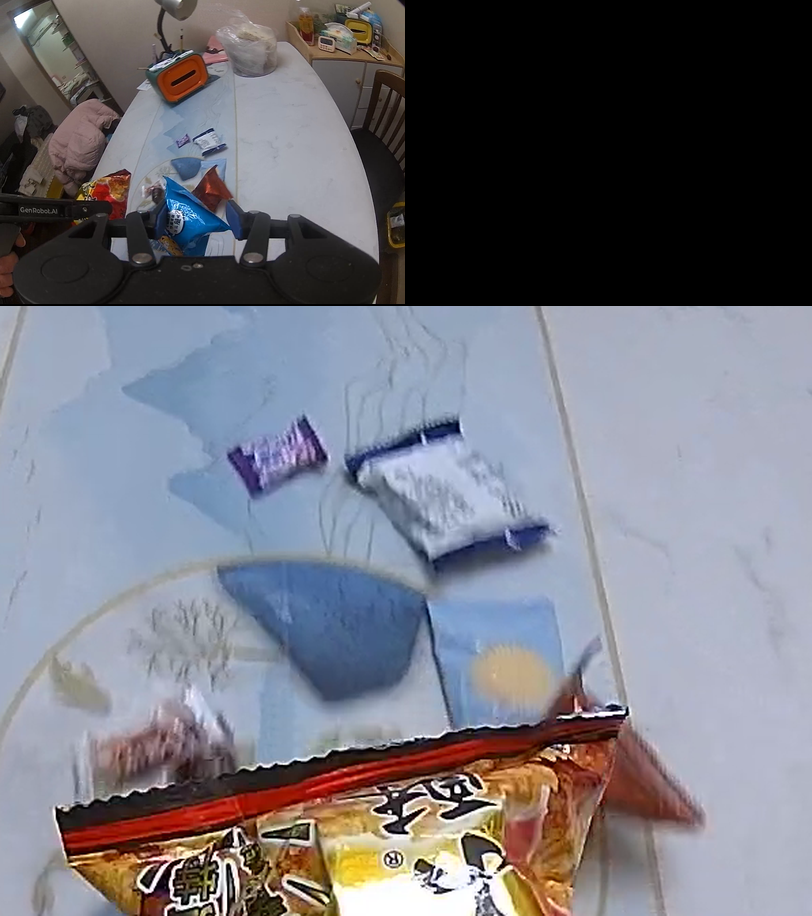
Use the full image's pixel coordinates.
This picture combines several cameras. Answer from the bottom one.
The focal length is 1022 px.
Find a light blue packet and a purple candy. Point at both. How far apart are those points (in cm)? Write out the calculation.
Light blue packet: pixel (504, 663), depth ≈ 44.5 cm
Purple candy: pixel (279, 452), depth ≈ 46.0 cm
Offset in the image plane ≈ 14.4 cm
Depth offset = 46.0 - 44.5 = 1.5 cm
Distance = √(offset in the image plane² + depth offset²) = √(14.4² + 1.5²) = 14.5 cm
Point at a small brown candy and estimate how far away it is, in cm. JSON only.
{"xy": [154, 752], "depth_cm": 38.4}
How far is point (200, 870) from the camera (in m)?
0.156
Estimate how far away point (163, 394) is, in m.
0.471
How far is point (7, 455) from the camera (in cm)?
43.4
